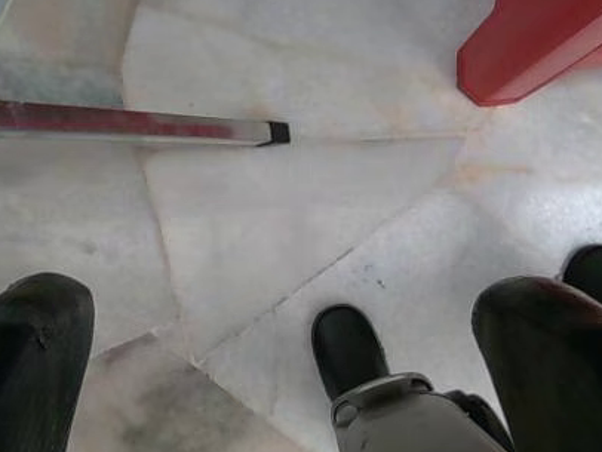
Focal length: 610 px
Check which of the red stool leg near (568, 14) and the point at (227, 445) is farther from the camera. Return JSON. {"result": "point at (227, 445)"}
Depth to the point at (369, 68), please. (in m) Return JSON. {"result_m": 0.643}
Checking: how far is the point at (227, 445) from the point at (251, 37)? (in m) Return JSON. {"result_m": 0.438}
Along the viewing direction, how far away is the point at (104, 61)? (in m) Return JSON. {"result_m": 0.640}
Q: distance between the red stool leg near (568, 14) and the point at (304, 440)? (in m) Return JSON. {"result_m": 0.465}
